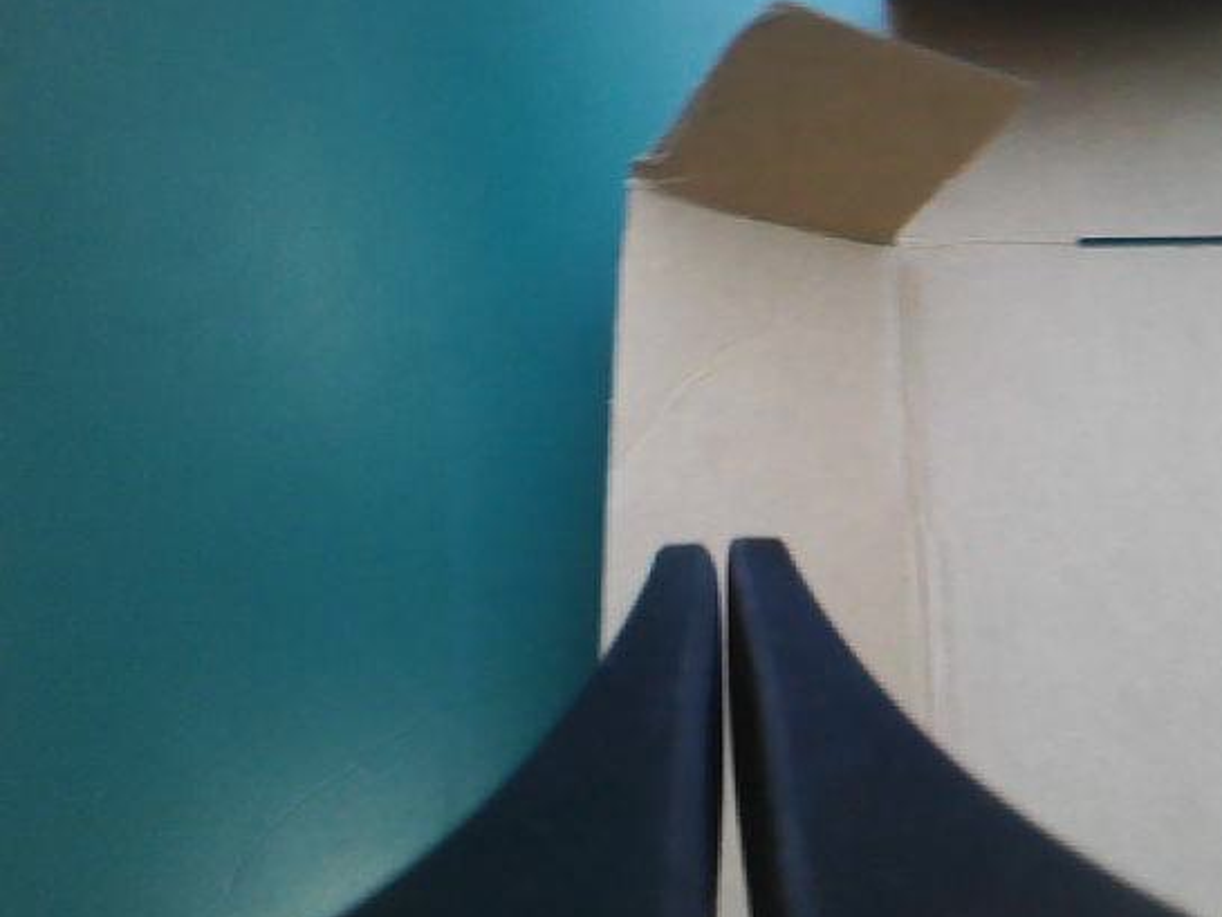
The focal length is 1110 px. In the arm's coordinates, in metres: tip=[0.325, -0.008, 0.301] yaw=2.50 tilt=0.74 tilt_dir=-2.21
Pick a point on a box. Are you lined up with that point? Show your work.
Box: at (1099, 487)
Going straight down, the gripper lands at: (730, 718)
Error right in the image ~ 0.114 m
Error up in the image ~ 0.063 m
Image right, in the arm's axes = (cos(yaw), sin(yaw)) = (cos(2.50), sin(2.50)) = (-0.801, 0.598)
Image up, in the arm's axes = (-sin(yaw), cos(yaw)) = (-0.598, -0.801)
Move = error right * image right + error up * image up = 0.114 * (-0.801, 0.598) + 0.063 * (-0.598, -0.801) = (-0.129, 0.018) m
Goal = tip + move = (0.325, -0.008) + (-0.129, 0.018) = (0.196, 0.010) m
Length of the move = sqrt((-0.129)**2 + 0.018**2) = 0.130 m
Lined up (within 0.02 m)? 0.130 >= 0.02, so no
